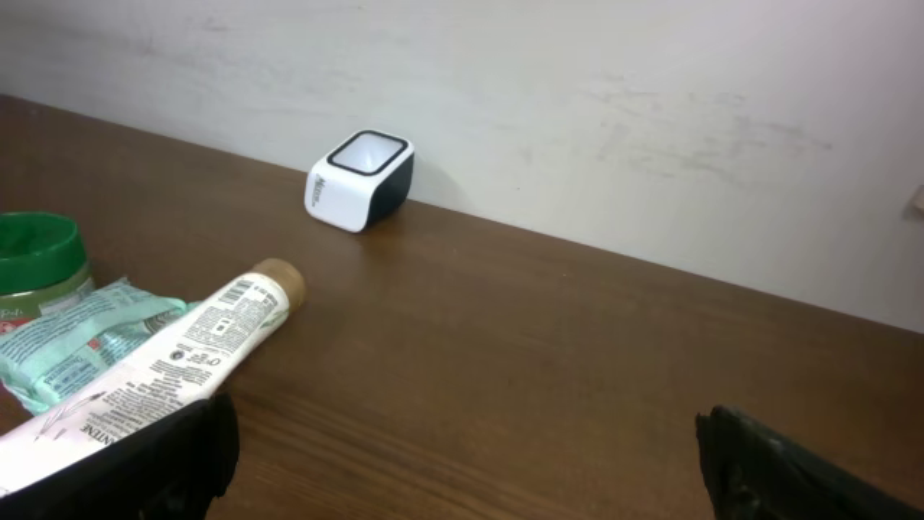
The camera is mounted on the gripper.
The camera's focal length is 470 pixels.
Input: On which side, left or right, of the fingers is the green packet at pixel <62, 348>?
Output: left
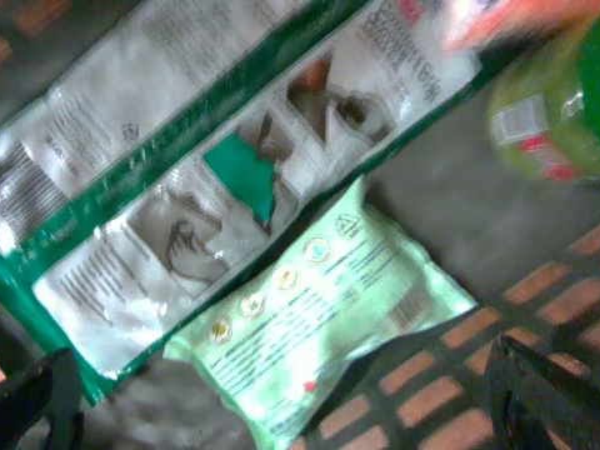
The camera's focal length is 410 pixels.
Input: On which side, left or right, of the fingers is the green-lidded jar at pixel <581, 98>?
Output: right
